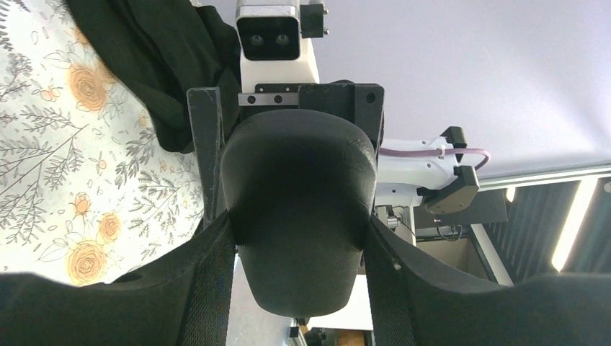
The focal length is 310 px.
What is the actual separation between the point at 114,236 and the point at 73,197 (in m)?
0.060

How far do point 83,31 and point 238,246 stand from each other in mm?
320

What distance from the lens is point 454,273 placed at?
0.077 metres

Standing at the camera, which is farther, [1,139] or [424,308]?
[1,139]

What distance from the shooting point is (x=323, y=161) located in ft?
0.346

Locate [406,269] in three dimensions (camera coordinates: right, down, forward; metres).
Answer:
(0.026, 0.024, 0.081)

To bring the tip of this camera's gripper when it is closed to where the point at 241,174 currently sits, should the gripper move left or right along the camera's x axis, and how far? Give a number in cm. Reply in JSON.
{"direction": "left", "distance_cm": 2.1}

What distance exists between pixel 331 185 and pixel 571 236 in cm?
384.0

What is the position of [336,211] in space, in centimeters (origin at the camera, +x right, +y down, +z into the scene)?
(1.1, 1.3, 11.5)

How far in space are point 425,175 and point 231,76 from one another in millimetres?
325

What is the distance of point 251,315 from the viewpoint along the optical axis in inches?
24.53

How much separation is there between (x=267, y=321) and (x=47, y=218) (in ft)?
1.831

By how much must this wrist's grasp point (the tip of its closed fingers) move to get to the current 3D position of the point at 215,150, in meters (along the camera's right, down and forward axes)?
(-0.061, -0.036, 0.062)

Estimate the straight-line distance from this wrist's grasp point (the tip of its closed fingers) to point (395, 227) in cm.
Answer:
106.0

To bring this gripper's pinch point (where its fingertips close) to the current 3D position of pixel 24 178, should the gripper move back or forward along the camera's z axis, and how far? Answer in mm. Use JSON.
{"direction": "forward", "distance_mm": 91}

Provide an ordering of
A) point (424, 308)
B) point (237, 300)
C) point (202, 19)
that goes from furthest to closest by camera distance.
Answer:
1. point (237, 300)
2. point (202, 19)
3. point (424, 308)

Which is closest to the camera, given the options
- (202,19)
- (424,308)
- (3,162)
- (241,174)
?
(424,308)

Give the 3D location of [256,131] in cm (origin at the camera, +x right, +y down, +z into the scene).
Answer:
(-1.7, -1.5, 10.5)

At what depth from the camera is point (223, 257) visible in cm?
10.9

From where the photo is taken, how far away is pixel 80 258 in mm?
276

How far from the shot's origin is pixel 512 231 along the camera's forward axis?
12.955 feet

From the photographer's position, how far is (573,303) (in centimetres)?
3.5

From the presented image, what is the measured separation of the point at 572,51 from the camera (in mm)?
657

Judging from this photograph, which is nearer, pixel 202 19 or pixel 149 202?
pixel 149 202

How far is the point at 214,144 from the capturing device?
0.697 feet

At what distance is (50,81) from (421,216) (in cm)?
105.3
